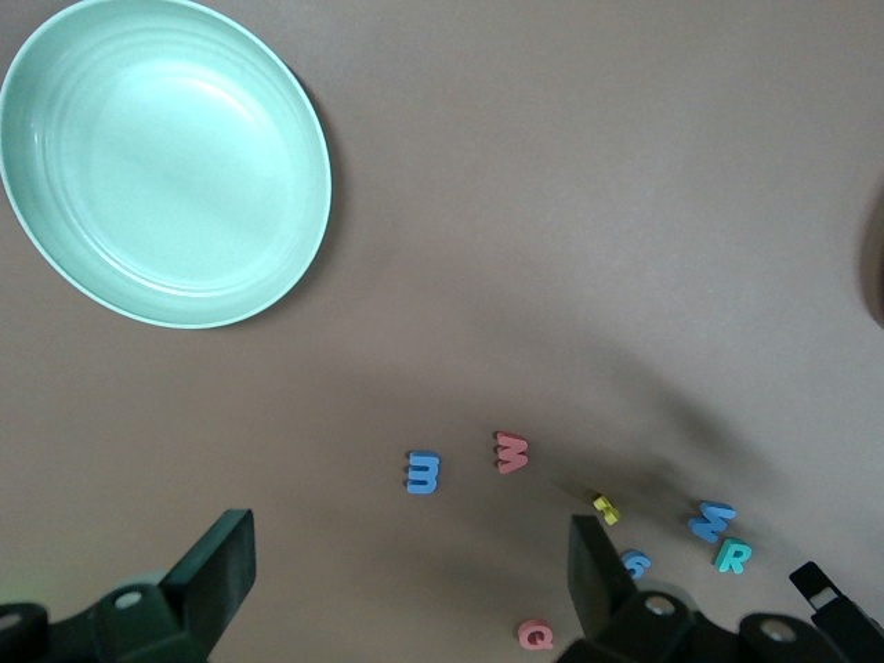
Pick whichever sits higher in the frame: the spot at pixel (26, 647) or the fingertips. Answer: In the frame, the fingertips appear higher than the spot at pixel (26, 647).
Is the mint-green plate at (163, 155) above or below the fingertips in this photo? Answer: In the photo, the mint-green plate at (163, 155) is above the fingertips.
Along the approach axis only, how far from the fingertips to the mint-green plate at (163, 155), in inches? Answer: 7.8 in forward.
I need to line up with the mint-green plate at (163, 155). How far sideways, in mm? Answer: Looks like 175 mm left.
